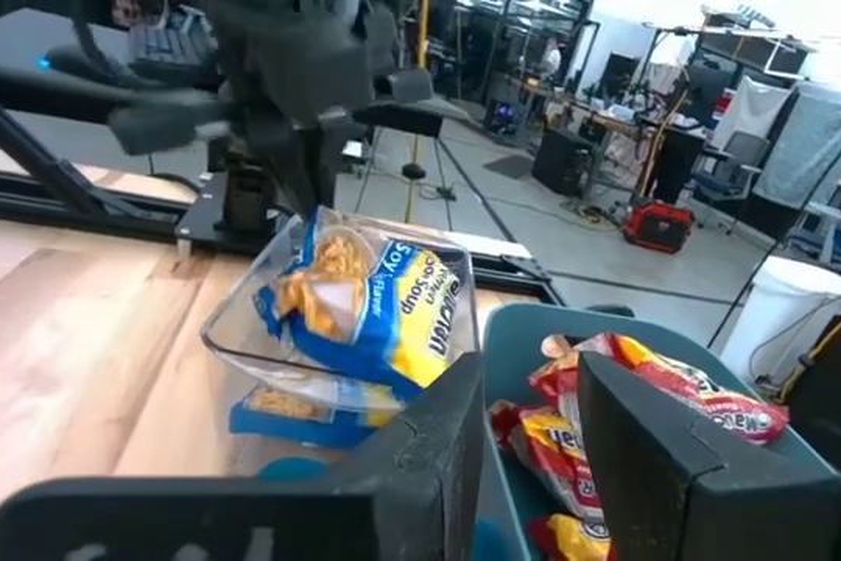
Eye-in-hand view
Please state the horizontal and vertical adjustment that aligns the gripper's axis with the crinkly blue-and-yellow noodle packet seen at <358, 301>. 8.6 centimetres to the left / 5.6 centimetres down.
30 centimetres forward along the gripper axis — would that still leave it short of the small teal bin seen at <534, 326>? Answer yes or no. No.
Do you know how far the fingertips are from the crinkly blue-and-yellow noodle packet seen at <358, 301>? ~19.9 centimetres.
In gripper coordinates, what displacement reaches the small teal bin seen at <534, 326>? 2.3 centimetres to the right / 10.6 centimetres down / 24.2 centimetres forward.
